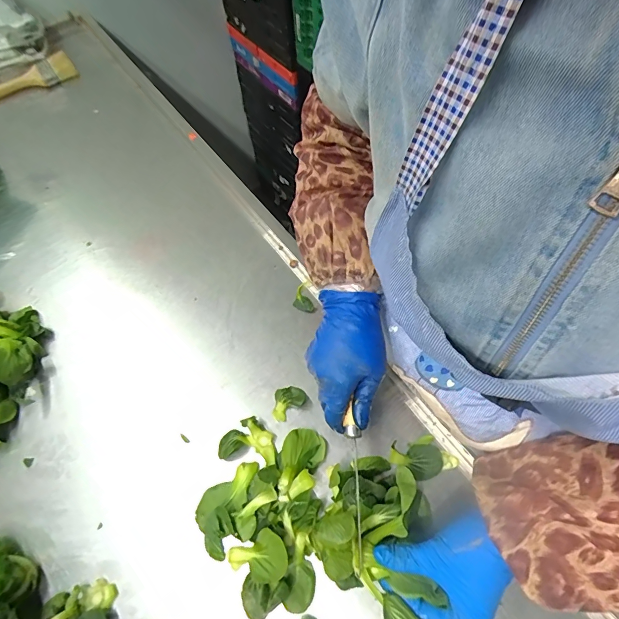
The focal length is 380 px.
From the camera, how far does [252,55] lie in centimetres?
120.6

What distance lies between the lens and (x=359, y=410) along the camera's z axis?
35.4cm

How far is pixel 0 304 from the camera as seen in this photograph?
0.57 meters

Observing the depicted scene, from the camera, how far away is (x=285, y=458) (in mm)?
408

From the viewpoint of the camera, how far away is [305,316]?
516mm

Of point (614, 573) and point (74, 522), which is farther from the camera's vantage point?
point (74, 522)

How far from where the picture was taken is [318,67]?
32.6 cm

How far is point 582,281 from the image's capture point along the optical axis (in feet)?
0.57

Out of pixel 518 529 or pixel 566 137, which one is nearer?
pixel 566 137

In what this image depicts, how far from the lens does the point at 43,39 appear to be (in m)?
0.88

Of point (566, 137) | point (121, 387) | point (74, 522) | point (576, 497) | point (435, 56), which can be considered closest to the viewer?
point (566, 137)

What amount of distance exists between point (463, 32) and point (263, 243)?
43.2 centimetres

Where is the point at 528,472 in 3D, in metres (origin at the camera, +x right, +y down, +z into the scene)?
(0.173, 0.129, 0.303)

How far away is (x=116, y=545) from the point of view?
387mm

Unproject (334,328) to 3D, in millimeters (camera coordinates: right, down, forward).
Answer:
(24, 18, 366)

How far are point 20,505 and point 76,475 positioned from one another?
0.06 metres

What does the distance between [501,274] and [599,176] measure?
2.37 inches

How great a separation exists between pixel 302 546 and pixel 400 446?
0.14 m

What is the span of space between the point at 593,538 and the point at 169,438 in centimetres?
40.1

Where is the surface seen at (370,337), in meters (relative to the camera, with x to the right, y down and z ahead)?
(0.057, 0.026, 0.359)

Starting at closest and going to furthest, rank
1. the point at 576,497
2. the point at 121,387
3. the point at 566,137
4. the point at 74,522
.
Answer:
the point at 566,137, the point at 576,497, the point at 74,522, the point at 121,387

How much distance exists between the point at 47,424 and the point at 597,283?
554 mm

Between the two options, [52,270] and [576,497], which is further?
[52,270]
